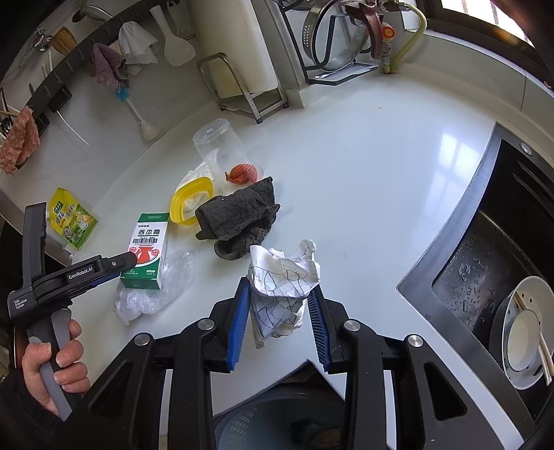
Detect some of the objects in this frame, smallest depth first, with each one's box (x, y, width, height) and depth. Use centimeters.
clear plastic bag: [113, 251, 80, 74], 21.0 cm
clear plastic container: [193, 118, 70, 67], 22.6 cm
dark gray cloth: [195, 177, 85, 83], 23.9 cm
yellow plastic lid: [169, 177, 44, 49], 29.2 cm

